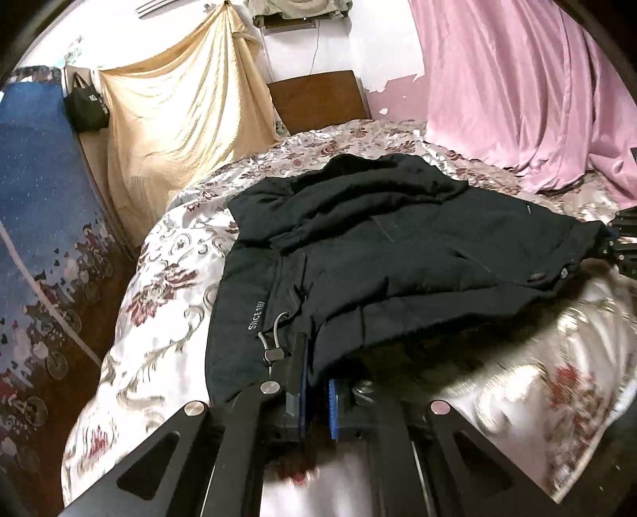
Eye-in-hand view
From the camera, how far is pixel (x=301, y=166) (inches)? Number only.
33.3
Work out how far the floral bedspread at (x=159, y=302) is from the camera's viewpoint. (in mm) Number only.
302
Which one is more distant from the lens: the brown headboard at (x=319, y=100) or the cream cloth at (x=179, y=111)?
brown headboard
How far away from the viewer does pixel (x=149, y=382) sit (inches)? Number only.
7.8
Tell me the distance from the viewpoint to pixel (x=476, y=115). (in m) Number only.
0.647
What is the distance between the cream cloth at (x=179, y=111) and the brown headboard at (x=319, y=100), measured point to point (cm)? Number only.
102.4
